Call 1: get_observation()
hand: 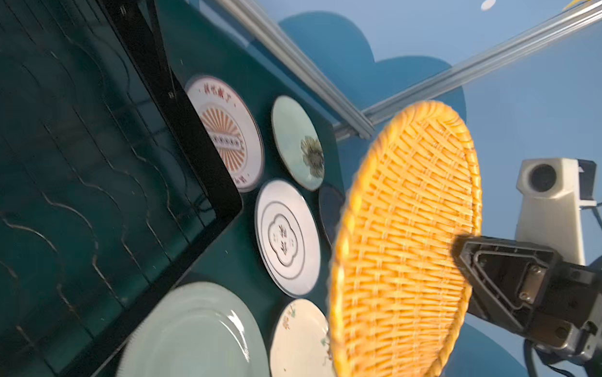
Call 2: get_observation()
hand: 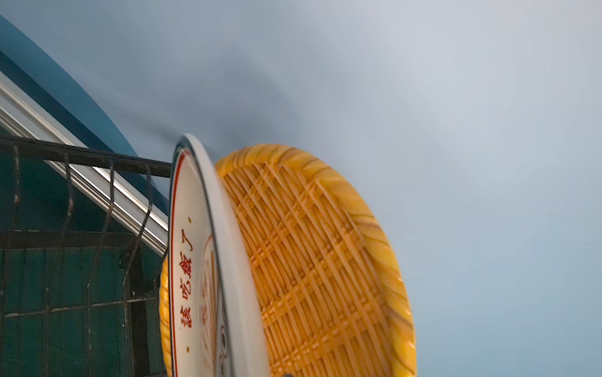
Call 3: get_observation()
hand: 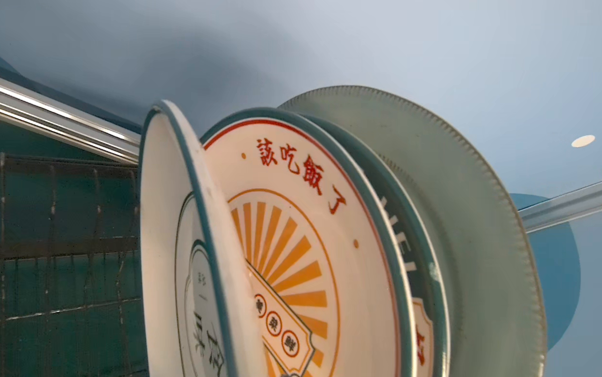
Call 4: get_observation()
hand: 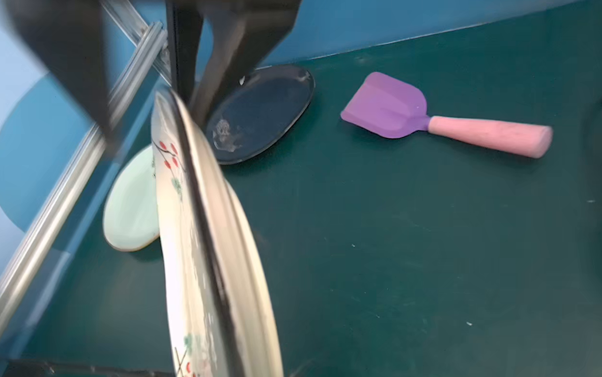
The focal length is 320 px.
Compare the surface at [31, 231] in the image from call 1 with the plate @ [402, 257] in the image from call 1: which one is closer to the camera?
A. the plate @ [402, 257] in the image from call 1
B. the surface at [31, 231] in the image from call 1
A
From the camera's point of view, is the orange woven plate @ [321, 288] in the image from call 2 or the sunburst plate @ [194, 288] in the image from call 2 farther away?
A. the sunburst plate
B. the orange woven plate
A
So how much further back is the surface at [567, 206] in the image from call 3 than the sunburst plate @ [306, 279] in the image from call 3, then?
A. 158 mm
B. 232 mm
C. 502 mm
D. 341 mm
C
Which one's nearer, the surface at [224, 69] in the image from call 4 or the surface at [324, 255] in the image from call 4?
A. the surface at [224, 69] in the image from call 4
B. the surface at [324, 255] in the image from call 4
A
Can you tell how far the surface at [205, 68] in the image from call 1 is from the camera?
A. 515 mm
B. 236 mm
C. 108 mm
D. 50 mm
A
